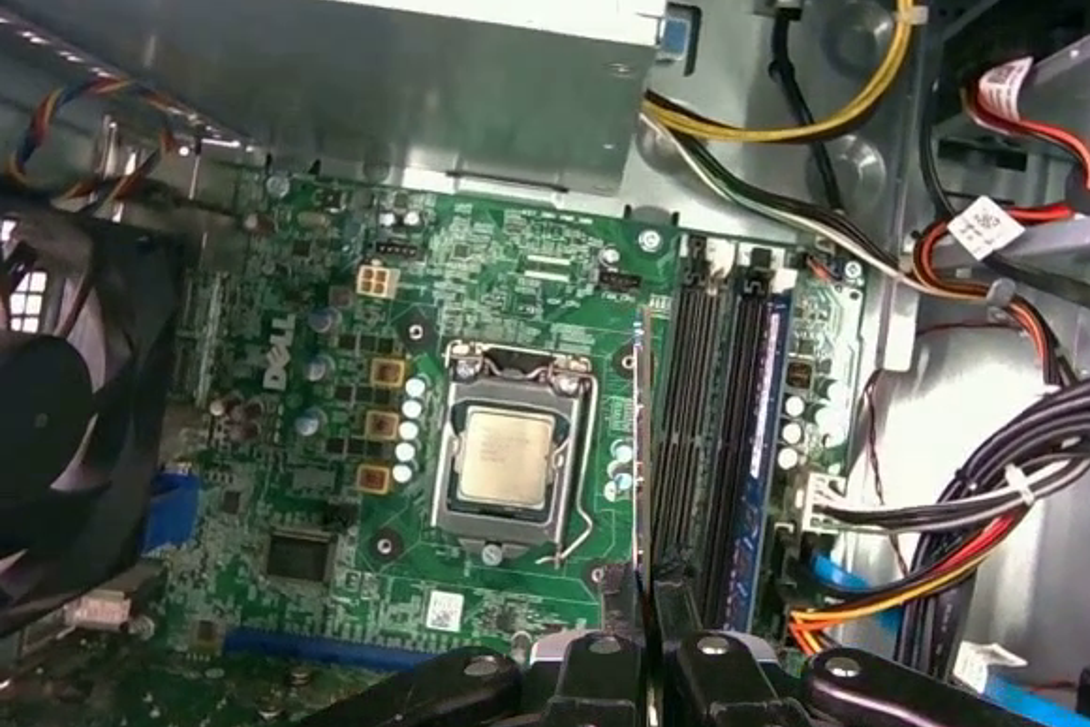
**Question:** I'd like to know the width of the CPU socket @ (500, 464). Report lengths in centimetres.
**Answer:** 4.7

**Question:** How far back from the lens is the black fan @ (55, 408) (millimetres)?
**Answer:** 165

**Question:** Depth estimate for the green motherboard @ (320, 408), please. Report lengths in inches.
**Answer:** 10.2

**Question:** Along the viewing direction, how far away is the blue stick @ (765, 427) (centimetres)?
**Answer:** 23.6

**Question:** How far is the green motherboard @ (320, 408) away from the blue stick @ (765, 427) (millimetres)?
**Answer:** 152

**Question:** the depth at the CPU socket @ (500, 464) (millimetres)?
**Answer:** 254

